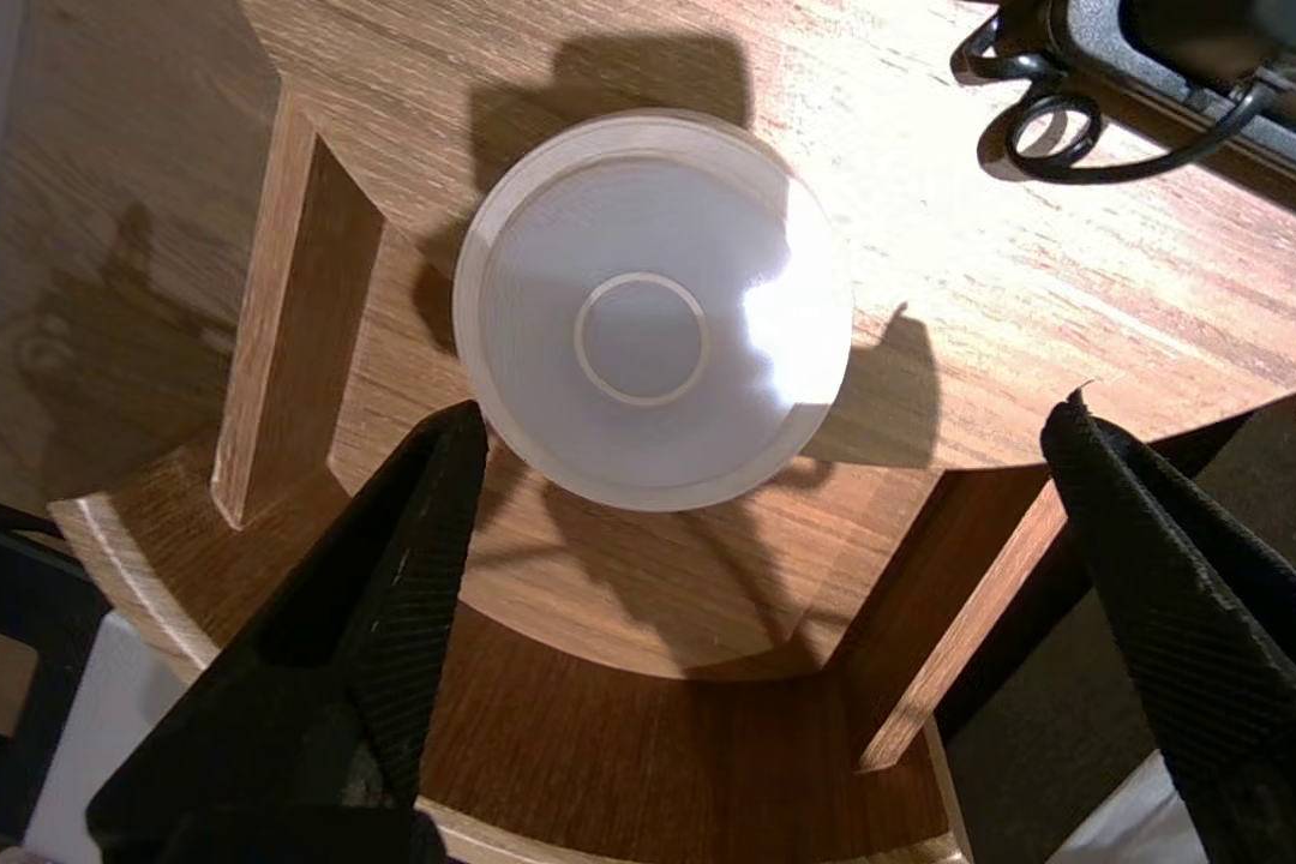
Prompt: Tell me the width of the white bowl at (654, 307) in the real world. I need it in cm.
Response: 7.4 centimeters

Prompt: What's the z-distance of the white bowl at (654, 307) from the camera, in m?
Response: 0.145 meters

